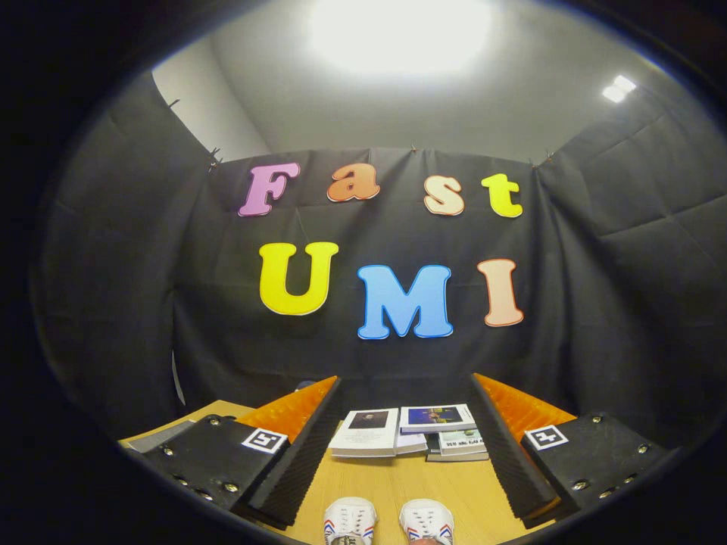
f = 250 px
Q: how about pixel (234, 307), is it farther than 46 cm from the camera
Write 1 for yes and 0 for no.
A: 1
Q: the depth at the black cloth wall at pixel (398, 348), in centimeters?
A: 89.7 cm or so.
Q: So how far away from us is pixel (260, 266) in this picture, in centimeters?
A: Close to 102.0 cm.
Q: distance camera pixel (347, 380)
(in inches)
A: Estimated at 34.3 in.
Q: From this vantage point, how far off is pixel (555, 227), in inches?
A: About 32.5 in from the camera.
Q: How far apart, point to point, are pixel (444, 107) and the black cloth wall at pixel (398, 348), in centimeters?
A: That's roughly 246.0 cm.
